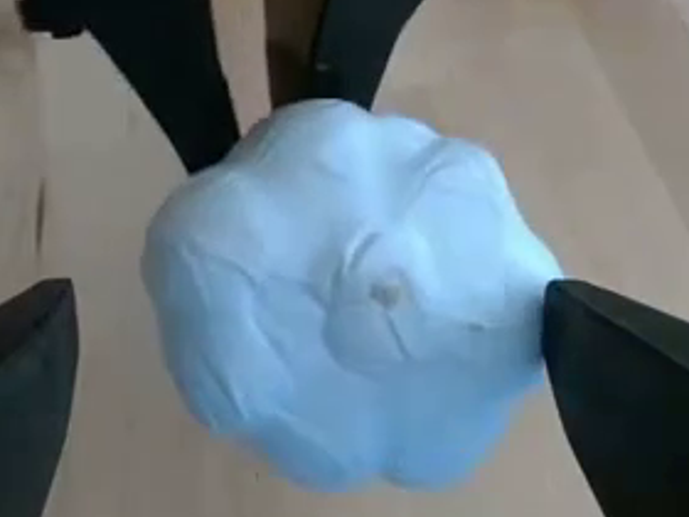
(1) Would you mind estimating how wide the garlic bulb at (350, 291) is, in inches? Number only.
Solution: 2.1
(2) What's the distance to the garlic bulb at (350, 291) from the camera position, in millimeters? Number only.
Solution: 105
